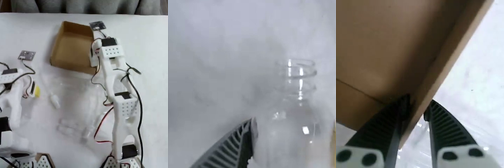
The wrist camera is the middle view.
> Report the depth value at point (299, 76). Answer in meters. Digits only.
0.125
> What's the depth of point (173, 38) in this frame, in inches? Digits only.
5.1
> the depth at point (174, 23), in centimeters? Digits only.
12.8
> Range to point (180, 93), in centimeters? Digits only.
13.9
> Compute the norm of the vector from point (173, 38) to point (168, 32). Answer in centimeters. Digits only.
0.4
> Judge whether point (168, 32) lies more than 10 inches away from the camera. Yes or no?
no
